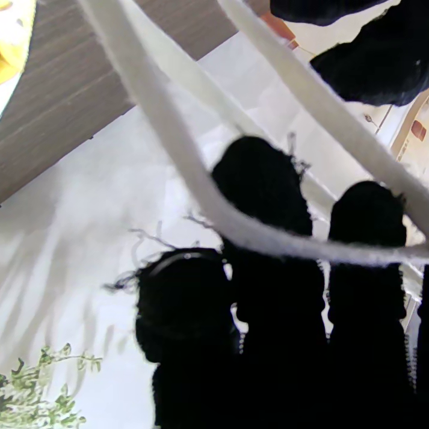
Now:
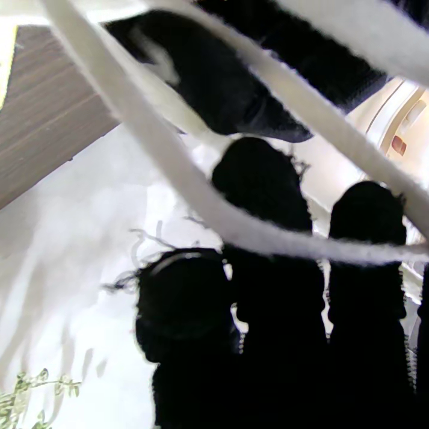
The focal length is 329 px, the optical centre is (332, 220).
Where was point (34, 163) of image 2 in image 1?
[56, 140]
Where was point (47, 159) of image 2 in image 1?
[68, 135]
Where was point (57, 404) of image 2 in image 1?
[80, 378]
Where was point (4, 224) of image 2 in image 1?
[27, 201]
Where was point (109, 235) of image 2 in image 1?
[129, 214]
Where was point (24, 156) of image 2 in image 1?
[46, 131]
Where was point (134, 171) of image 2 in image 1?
[153, 151]
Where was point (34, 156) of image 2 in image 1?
[56, 132]
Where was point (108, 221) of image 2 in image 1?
[128, 200]
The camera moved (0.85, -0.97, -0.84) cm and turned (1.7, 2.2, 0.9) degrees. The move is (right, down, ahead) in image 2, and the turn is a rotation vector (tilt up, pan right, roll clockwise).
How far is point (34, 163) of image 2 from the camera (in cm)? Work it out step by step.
Same point in image 1: (56, 140)
Lens distortion: too large to triangulate
Estimated depth ≈ 32.2 cm
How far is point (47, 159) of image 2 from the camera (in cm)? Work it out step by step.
Same point in image 1: (68, 135)
Lens distortion: too large to triangulate
Estimated depth ≈ 33.6 cm
